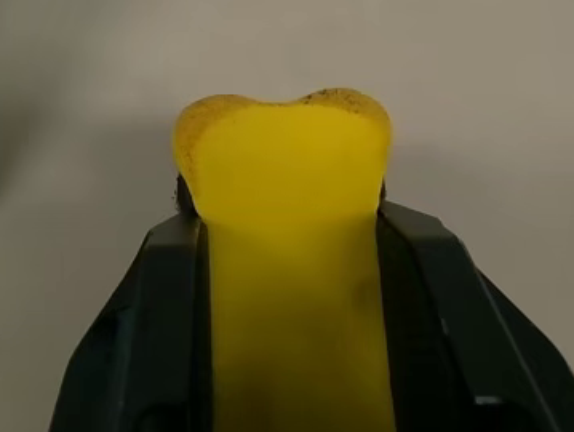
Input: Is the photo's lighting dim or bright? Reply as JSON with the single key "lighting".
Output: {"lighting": "dim"}
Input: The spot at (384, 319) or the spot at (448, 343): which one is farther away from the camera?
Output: the spot at (384, 319)
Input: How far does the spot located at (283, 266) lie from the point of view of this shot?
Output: approx. 88 mm
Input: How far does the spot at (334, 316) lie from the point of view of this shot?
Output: approx. 88 mm
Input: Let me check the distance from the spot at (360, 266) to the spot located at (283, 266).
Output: approx. 11 mm
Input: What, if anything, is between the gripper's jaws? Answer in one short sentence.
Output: A yellow object with a rounded, two-lobed end is between the dark jaws.
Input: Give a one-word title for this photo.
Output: Gripper
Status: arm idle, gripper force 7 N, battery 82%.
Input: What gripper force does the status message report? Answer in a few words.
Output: 7 N
